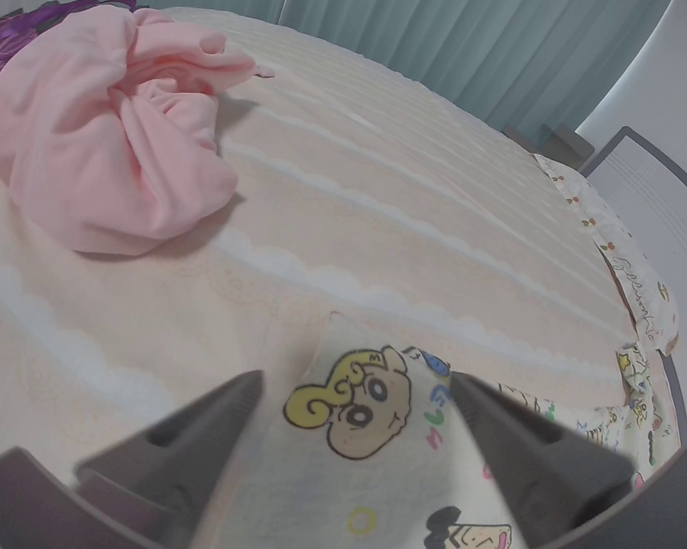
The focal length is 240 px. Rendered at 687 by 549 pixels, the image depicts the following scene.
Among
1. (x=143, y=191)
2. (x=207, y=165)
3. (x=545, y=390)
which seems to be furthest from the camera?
(x=545, y=390)

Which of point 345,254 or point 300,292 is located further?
point 345,254

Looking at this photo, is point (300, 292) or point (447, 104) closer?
point (300, 292)

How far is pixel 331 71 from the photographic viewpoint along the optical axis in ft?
1.223

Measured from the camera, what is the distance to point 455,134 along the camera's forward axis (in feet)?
1.346

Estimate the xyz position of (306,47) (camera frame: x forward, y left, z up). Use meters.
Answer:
(0.461, 0.101, 0.566)

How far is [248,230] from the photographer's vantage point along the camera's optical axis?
0.397 feet

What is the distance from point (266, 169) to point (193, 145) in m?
0.061

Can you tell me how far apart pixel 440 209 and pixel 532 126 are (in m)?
1.499

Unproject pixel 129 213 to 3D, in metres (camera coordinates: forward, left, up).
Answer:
(0.072, 0.080, 0.021)

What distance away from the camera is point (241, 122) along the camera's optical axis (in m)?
0.175

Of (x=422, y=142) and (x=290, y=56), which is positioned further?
(x=290, y=56)

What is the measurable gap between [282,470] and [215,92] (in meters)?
0.226

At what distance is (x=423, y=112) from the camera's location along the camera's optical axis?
0.422m

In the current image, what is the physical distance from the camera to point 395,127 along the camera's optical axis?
0.951 feet

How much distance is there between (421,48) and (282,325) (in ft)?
4.322

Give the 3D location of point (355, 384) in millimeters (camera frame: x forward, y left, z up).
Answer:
(88, -4, -41)

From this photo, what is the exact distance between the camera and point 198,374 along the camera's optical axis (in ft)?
0.260

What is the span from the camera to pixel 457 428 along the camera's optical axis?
0.096 metres

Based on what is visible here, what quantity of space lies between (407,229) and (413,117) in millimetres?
322

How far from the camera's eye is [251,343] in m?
0.093

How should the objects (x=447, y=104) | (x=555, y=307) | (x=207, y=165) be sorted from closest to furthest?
1. (x=207, y=165)
2. (x=555, y=307)
3. (x=447, y=104)

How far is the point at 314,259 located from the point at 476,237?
0.158 m
